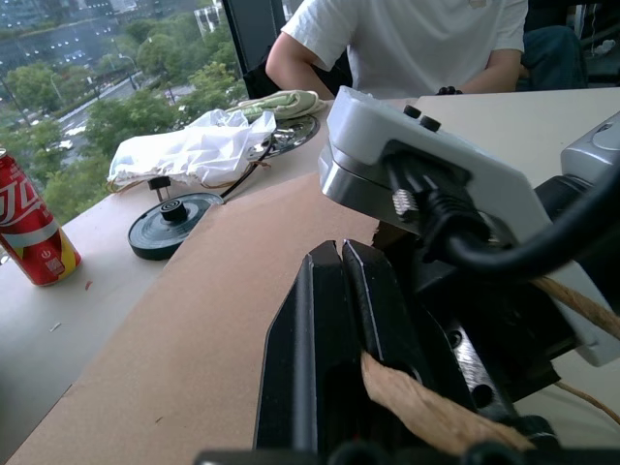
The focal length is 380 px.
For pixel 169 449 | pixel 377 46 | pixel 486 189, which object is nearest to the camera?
pixel 486 189

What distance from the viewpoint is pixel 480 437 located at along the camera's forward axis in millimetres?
56

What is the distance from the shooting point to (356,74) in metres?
0.870

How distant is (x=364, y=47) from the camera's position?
829 millimetres

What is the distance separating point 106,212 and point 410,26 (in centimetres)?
68.8

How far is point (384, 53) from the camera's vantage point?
818 millimetres

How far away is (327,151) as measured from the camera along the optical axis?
9.8 centimetres

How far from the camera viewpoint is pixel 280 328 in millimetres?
66

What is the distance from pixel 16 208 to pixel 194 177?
0.206 metres

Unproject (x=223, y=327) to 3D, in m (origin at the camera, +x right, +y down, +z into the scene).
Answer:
(-0.036, 0.039, 0.163)

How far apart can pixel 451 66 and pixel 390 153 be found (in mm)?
868

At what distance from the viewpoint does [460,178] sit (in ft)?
0.287

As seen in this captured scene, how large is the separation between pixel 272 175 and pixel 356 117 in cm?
46.4

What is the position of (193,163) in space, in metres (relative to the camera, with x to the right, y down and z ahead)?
(-0.164, -0.104, 0.541)

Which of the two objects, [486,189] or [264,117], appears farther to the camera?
[264,117]

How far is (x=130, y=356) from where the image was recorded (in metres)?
0.170

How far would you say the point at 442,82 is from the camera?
2.735ft

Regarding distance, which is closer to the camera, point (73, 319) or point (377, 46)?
point (73, 319)

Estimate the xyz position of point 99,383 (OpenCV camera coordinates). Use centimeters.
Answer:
(-8.9, 6.2, 16.2)

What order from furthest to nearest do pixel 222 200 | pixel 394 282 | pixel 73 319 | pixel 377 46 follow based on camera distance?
pixel 377 46 > pixel 222 200 > pixel 73 319 > pixel 394 282

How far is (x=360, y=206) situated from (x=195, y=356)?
103 millimetres

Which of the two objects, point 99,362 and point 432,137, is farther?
point 99,362

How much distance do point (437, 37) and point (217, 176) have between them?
584 mm
